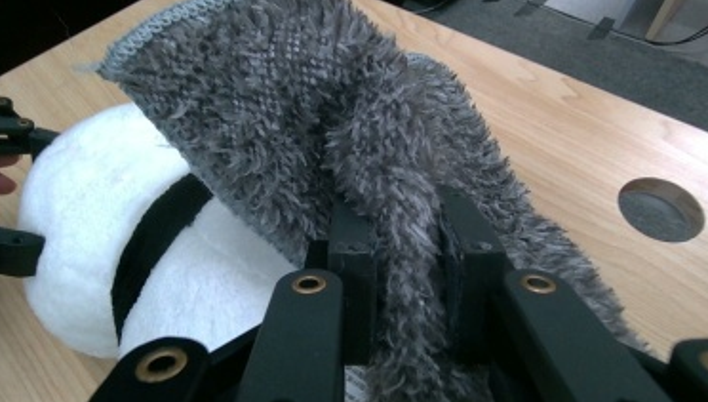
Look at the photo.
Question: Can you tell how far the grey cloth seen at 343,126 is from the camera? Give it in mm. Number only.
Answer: 91

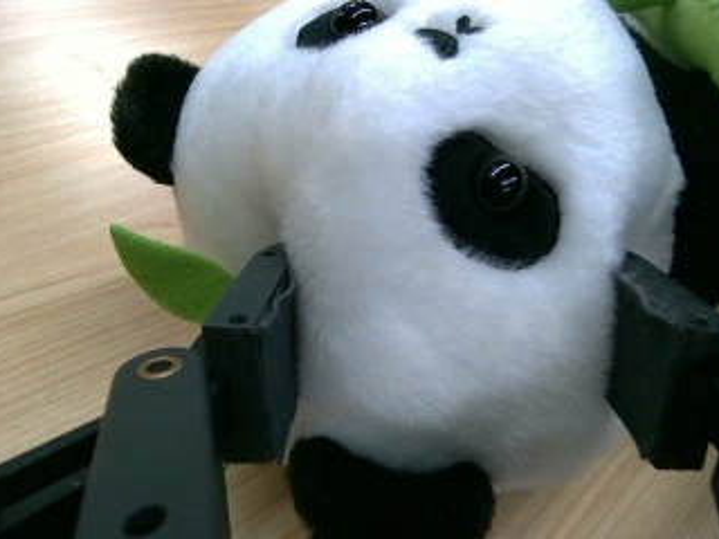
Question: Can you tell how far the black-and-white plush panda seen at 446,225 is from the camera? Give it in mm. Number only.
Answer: 72

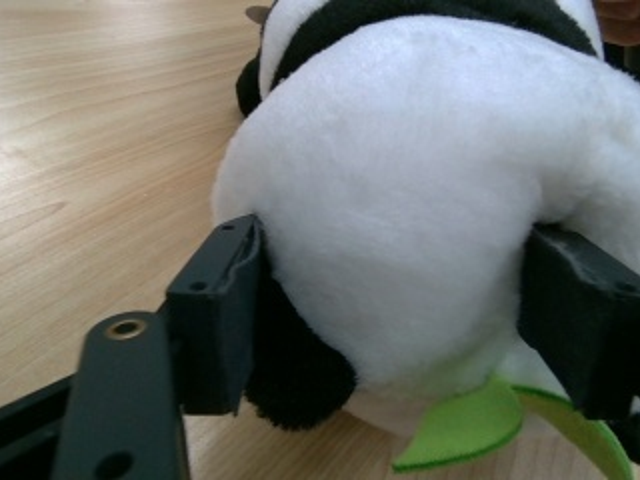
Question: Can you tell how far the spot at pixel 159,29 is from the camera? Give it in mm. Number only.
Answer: 302

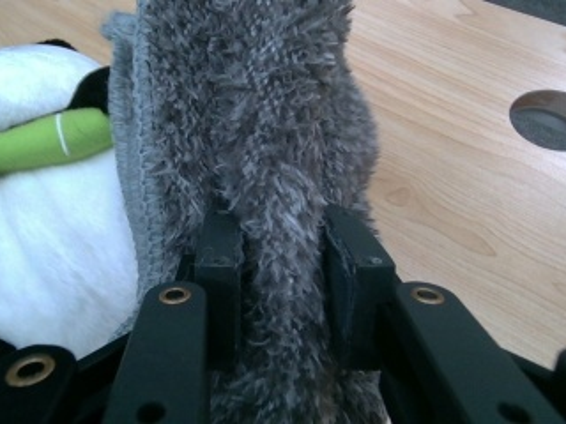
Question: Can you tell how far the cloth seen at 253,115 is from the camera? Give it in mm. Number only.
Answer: 94

